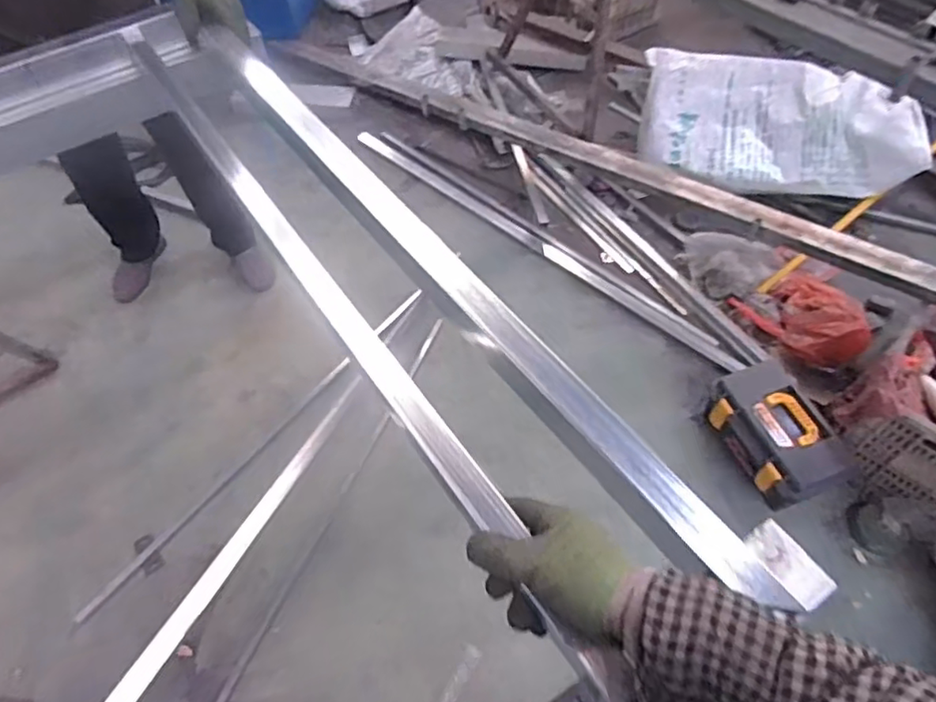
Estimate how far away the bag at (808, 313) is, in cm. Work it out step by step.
Opposite edges: (727, 300), (871, 340)
Real size ≈ 40.7 cm
Apparent size = √((871 - 727)² + (340 - 300)²) = 149 px
Focal length ≈ 630 px
Depth = focal length × real size / apparent size = 630 × 40.7 / 149 = 172.1 cm
